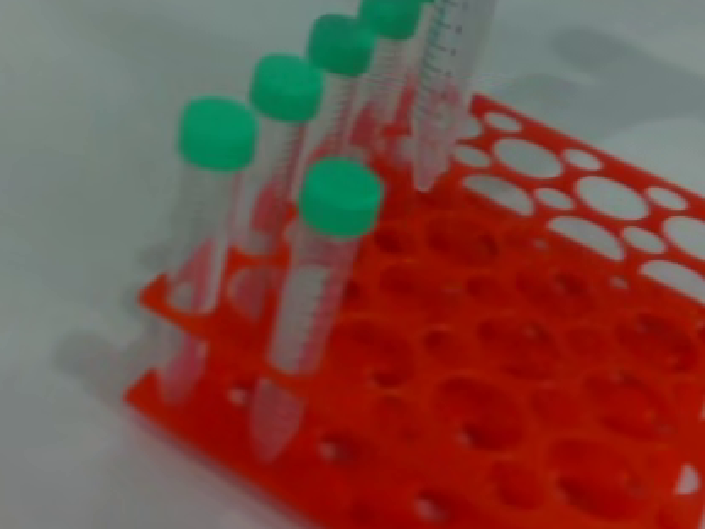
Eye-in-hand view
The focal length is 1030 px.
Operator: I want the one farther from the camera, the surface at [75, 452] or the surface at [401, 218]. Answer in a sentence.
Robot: The farther one is the surface at [401, 218].
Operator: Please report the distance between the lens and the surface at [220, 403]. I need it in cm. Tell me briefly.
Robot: About 33.6 cm from the camera.
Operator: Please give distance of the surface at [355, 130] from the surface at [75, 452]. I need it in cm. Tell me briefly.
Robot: Roughly 14.5 cm in a straight line.
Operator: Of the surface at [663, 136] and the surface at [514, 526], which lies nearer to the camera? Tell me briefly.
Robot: The surface at [514, 526], I think.
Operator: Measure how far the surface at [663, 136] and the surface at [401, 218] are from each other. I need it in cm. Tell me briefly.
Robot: Close to 25.1 cm.
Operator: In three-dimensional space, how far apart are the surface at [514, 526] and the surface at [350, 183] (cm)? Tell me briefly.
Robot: 10.2 cm
